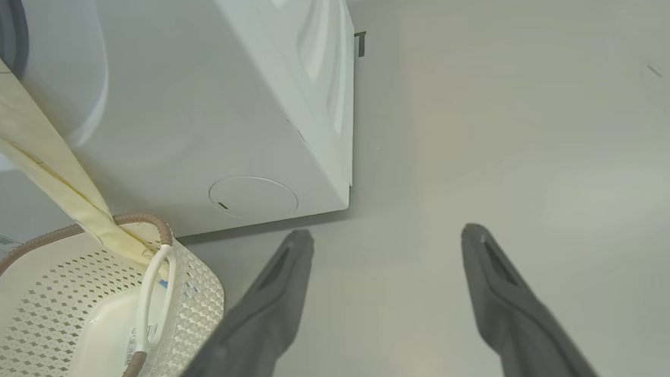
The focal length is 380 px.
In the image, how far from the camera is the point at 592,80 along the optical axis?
51.5cm

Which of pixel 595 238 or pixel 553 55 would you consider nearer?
pixel 595 238

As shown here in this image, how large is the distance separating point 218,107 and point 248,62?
65 millimetres

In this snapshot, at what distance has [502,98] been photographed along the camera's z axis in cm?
55.4

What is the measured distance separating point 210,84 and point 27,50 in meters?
0.16

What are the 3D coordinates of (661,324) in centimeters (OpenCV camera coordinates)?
(32.9, 13.9, 33.3)

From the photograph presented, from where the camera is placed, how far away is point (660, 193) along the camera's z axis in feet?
1.30

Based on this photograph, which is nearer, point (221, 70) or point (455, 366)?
point (221, 70)

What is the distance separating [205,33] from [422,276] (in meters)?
0.34

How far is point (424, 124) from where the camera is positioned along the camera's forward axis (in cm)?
57.8

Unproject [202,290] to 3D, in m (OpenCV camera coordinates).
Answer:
(-0.156, 0.122, 0.475)

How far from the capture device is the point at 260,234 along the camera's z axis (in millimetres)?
580

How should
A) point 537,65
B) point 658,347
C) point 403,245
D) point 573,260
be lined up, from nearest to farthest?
1. point 658,347
2. point 573,260
3. point 403,245
4. point 537,65

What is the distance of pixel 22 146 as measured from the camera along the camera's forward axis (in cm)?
40.7

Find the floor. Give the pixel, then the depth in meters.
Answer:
(587, 145), 0.463 meters

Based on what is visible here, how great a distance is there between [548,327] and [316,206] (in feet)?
1.47

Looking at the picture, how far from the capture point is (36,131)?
392 mm

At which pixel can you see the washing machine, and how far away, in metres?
(222, 68), 0.330 metres

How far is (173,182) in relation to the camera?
474 millimetres
